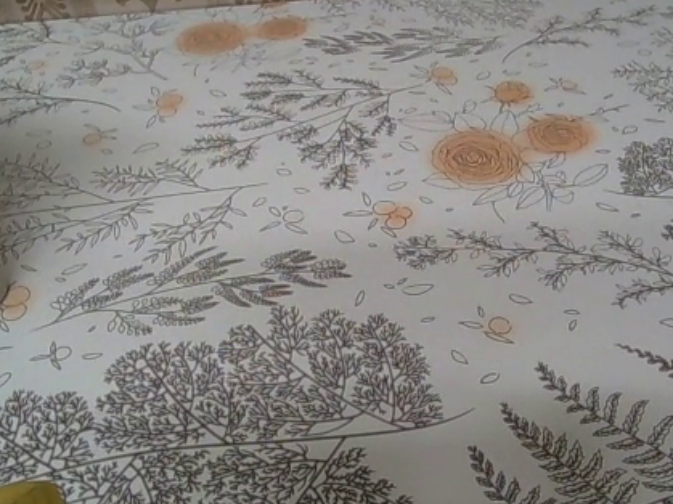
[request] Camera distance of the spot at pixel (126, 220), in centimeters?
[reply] 26.1 centimeters
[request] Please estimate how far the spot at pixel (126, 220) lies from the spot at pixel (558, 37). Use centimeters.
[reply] 24.9 centimeters
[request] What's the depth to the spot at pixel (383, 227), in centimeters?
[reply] 24.8 centimeters
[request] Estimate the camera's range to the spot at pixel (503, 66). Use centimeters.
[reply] 32.7 centimeters
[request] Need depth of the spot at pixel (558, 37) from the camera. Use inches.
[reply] 13.6 inches
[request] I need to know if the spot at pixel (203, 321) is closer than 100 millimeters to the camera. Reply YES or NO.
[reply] NO
